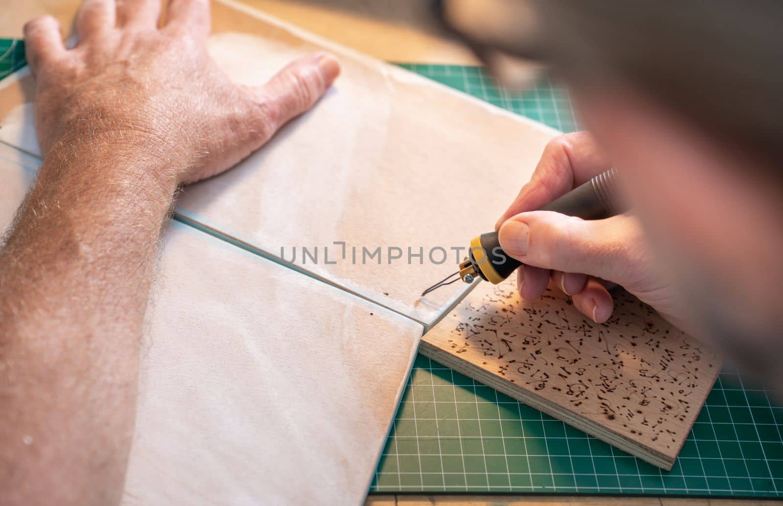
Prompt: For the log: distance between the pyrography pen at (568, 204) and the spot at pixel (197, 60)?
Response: 208mm

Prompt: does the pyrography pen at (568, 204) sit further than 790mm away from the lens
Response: no

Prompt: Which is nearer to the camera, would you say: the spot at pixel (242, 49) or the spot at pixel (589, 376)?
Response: the spot at pixel (589, 376)

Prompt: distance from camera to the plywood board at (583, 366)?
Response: 359mm

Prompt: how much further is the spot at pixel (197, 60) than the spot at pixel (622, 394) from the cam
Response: 71mm

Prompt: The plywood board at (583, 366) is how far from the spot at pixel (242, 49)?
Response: 271mm

